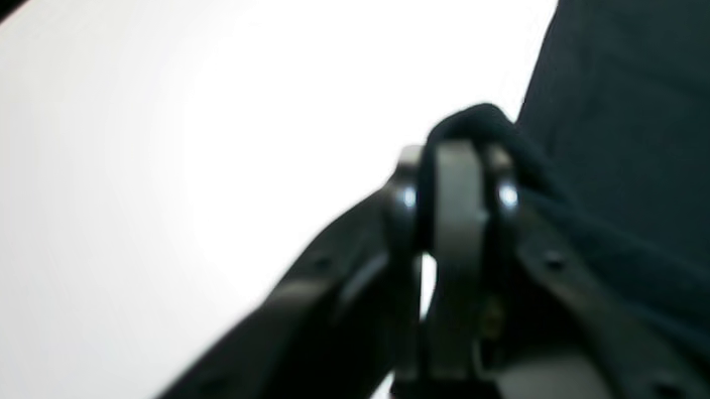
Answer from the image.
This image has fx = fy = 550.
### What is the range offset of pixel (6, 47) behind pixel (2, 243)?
7 centimeters

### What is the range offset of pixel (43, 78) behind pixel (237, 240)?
7 centimeters

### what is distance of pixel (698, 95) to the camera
27 centimeters

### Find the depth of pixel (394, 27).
32 centimeters

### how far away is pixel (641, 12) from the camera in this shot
31 centimeters

